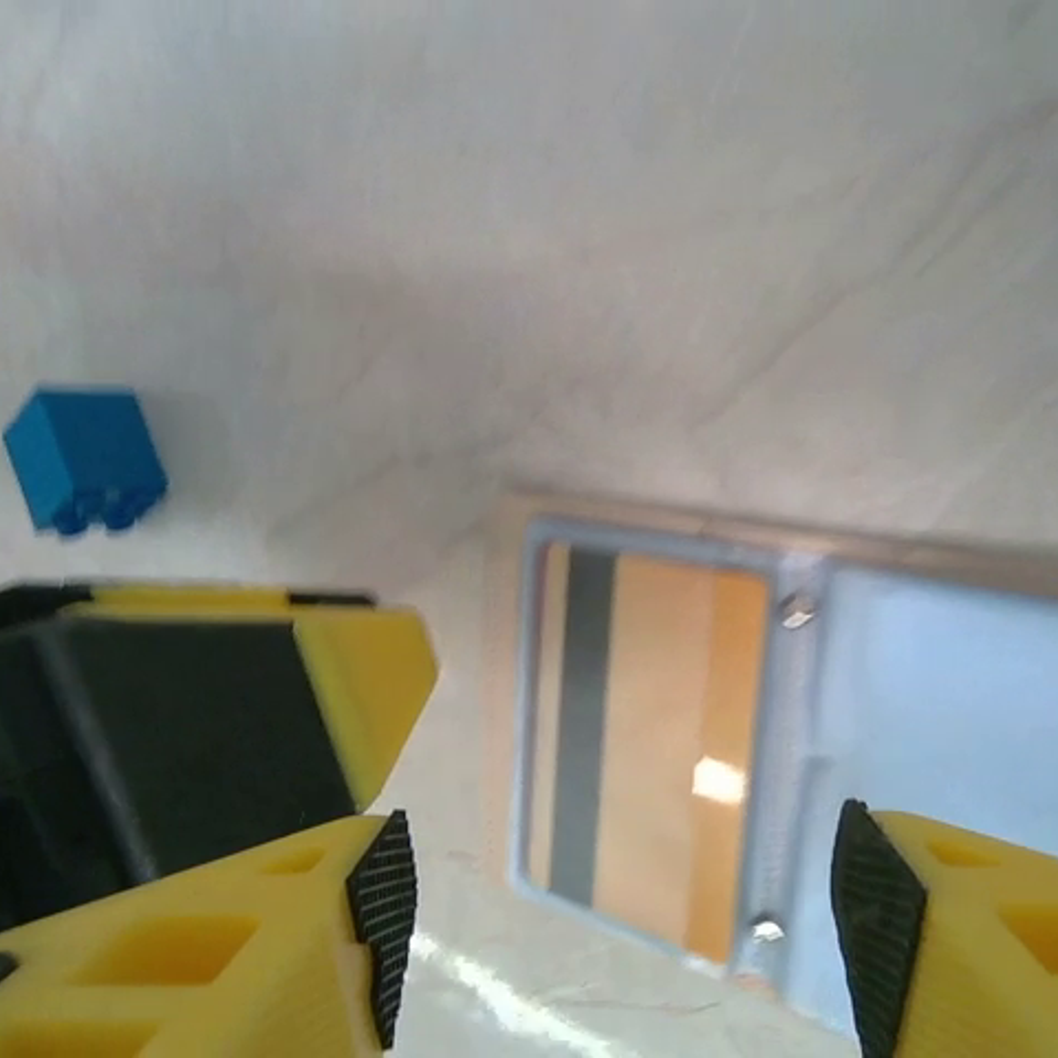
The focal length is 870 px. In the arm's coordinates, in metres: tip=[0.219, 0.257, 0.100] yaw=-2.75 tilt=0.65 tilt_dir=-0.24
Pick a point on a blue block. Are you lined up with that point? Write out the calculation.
Blue block: pixel (84, 459)
Spot straight below the gripper: (865, 672)
Gap right in the image: about -0.245 m
Gap up in the image: about 0.044 m
Image right, in the arm's axes = (cos(yaw), sin(yaw)) = (cos(-2.75), sin(-2.75)) = (-0.924, -0.382)
Image up, in the arm's axes = (-sin(yaw), cos(yaw)) = (0.382, -0.924)
Move = gap right * image right + gap up * image up = -0.245 * (-0.924, -0.382) + 0.044 * (0.382, -0.924) = (0.243, 0.053) m
New position = tip + move = (0.219, 0.257) + (0.243, 0.053) = (0.462, 0.310) m
Length of the move = sqrt(0.243^2 + 0.053^2) = 0.249 m
Lined up (within 0.02 m)? 0.249 >= 0.02, so no
